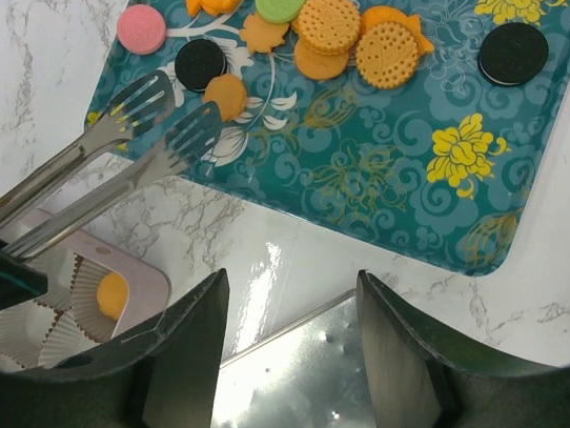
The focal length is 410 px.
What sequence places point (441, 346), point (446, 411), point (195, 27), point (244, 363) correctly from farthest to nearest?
1. point (195, 27)
2. point (244, 363)
3. point (441, 346)
4. point (446, 411)

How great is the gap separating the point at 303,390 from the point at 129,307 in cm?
14.8

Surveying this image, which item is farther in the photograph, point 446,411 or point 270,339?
point 270,339

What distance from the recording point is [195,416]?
10.1 cm

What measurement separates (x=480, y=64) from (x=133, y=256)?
1.078 feet

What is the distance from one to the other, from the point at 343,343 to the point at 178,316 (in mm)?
236

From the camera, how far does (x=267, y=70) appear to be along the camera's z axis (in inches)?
14.09

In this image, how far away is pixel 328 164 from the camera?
1.095ft

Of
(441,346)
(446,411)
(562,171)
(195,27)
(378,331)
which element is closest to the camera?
(446,411)

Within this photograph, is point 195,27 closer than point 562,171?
No

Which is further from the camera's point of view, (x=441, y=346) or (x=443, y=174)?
(x=443, y=174)

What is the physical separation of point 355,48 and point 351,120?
2.20 inches

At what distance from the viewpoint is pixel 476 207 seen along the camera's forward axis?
11.80 inches

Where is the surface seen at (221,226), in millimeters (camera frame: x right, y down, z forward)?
(-54, 11, 356)

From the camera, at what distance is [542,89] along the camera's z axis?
298mm

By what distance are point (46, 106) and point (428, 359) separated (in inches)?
18.18

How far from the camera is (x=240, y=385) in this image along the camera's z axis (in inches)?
13.04

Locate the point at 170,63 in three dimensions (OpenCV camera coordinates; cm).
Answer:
(-10.5, -13.9, 38.4)

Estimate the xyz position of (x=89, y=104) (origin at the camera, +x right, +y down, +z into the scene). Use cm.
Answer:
(-18.1, -10.2, 38.7)

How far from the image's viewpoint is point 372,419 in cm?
30.2

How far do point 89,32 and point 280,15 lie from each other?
0.212 m

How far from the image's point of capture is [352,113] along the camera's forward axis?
13.13 inches

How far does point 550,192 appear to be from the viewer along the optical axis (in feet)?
0.956
